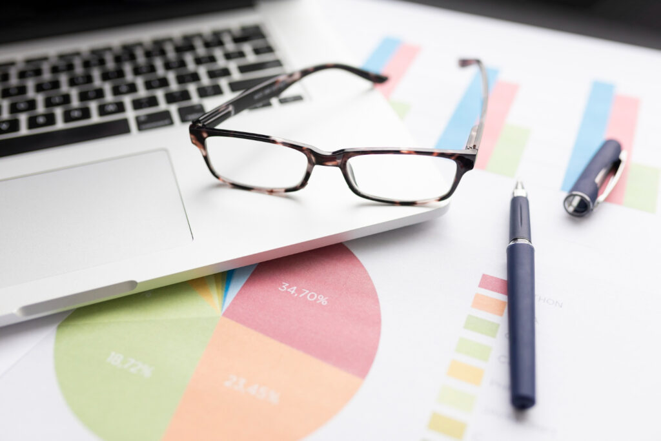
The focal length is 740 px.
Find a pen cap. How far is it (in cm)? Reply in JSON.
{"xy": [592, 179], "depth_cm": 37.6}
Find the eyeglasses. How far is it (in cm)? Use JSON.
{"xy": [353, 163], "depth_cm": 37.0}
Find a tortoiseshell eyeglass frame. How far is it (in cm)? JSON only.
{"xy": [329, 157], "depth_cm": 35.3}
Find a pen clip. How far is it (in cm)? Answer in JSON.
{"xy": [612, 179], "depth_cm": 39.1}
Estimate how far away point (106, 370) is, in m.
0.319
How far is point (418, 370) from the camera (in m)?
0.319
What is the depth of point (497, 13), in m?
0.510
